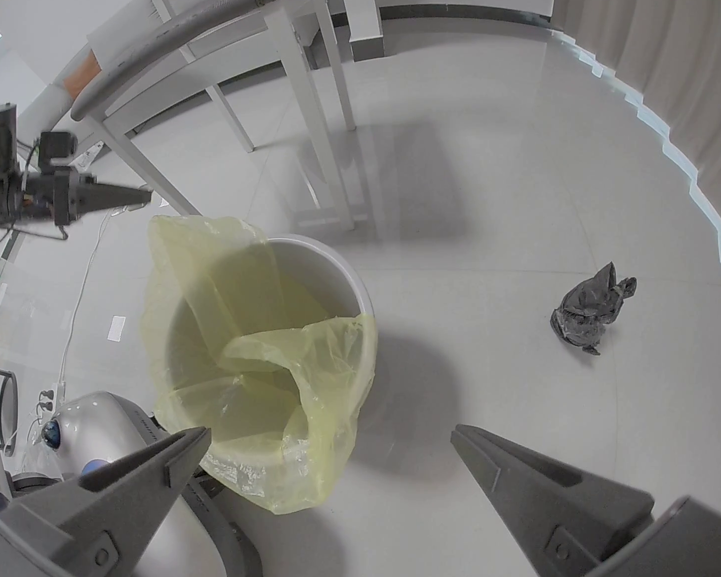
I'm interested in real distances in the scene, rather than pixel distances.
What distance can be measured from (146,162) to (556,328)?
780 mm

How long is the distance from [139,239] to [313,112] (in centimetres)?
77.9

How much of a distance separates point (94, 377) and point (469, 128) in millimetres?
1308

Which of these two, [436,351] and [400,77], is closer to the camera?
[436,351]

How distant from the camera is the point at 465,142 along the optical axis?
61.8cm

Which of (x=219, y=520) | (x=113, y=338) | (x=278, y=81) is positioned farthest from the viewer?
(x=278, y=81)

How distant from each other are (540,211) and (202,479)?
808mm

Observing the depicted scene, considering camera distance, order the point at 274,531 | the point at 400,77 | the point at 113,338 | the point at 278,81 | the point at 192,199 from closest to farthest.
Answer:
the point at 274,531, the point at 113,338, the point at 192,199, the point at 400,77, the point at 278,81

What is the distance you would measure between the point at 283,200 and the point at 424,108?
1.700ft

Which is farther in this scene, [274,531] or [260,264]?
[274,531]

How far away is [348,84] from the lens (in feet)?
2.757

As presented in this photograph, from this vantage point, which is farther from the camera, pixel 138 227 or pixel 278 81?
pixel 278 81

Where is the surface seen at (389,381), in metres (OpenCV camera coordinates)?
(0.051, 0.155, 0.416)

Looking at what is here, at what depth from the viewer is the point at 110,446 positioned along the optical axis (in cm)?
18.6

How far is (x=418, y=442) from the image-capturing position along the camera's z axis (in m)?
0.370

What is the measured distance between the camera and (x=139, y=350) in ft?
1.669

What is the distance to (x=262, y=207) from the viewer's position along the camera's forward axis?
62.4 centimetres

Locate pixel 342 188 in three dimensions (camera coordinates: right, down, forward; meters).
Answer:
(-0.030, -0.177, 0.441)

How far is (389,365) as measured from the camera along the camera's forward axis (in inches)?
16.79

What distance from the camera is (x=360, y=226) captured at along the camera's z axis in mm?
550

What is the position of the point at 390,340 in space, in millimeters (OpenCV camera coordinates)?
(53, 90, 443)

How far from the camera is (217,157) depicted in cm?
77.2

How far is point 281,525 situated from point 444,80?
4.309ft
